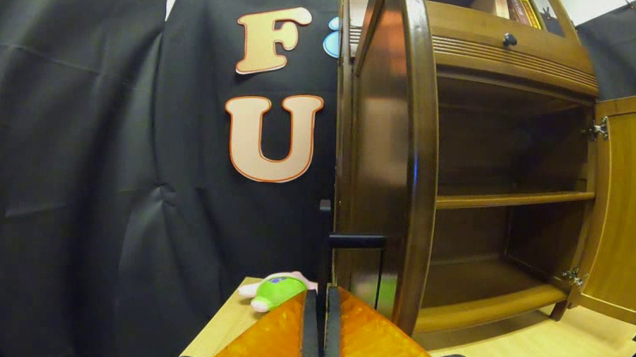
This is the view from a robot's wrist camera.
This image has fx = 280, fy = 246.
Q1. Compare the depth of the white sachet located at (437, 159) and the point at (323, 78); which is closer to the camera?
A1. The camera can't see the white sachet from here.

